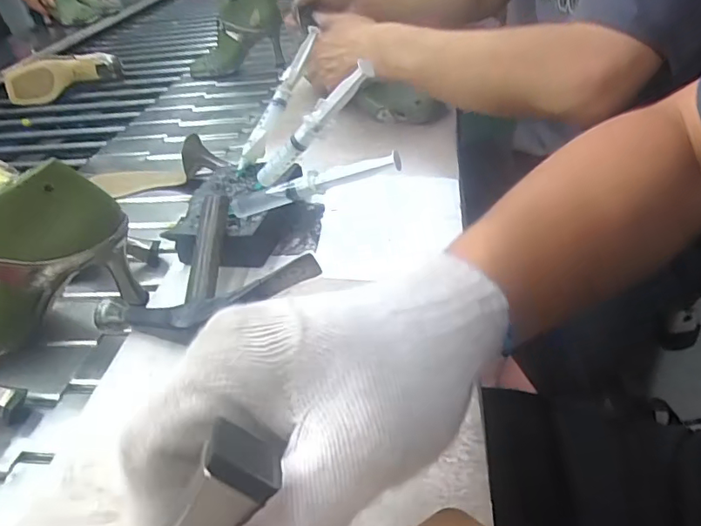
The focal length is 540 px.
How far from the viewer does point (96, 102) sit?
107.9 cm

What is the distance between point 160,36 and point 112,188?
3.892ft

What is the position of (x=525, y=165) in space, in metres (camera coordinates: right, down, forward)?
(0.301, -0.167, 0.935)

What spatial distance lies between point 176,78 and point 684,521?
1152 mm

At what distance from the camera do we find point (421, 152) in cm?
61.0

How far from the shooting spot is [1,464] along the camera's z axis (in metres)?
0.40

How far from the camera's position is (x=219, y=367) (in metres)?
0.18

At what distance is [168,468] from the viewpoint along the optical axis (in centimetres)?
17.4

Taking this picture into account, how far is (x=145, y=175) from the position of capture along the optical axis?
2.476 ft

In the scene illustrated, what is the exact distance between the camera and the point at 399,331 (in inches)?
7.40

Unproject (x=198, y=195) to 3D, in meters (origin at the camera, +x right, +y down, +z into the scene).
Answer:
(-0.139, -0.062, 0.499)

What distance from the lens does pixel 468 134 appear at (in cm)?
86.0

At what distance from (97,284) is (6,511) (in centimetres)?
23.4

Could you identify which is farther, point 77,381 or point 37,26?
point 37,26

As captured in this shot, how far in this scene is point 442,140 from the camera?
0.63 m

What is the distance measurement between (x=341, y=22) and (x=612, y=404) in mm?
526

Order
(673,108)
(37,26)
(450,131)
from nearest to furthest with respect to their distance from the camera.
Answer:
(673,108)
(450,131)
(37,26)

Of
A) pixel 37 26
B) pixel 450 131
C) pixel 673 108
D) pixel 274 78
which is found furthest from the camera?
pixel 37 26

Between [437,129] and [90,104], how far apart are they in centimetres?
75.2

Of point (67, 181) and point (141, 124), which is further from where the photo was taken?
point (141, 124)

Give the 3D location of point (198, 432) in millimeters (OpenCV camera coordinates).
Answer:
(-49, 54, 175)

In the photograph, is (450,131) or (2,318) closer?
(2,318)

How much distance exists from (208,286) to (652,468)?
36.3cm
